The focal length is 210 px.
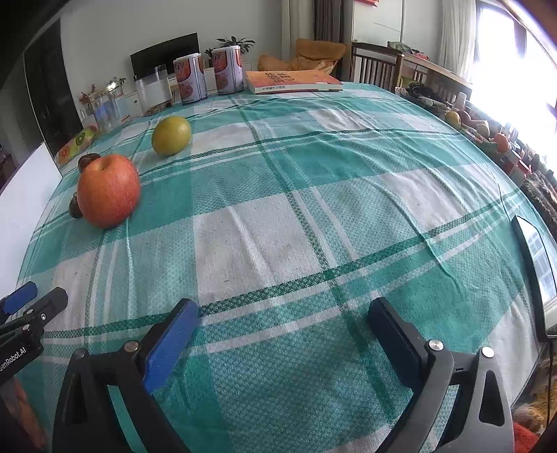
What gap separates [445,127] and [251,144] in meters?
0.413

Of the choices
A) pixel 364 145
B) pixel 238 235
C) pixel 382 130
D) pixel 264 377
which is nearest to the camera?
pixel 264 377

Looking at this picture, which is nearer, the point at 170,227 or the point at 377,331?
the point at 377,331

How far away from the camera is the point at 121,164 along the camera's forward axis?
138 mm

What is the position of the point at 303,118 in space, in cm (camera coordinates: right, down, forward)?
(3.1, -17.2, 27.0)

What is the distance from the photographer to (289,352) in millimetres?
98

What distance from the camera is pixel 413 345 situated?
0.065 m

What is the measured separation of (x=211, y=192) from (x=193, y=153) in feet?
0.278

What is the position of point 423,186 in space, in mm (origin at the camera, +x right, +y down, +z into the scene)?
(145, -55, 179)

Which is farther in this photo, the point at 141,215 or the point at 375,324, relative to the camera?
the point at 141,215

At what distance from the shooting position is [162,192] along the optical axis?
0.588 ft

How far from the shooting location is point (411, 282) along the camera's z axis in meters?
0.118

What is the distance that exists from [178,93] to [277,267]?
0.519 metres

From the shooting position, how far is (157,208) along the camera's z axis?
0.165 meters

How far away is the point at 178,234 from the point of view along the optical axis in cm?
14.6

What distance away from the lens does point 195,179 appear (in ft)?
0.623

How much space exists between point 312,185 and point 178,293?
133mm
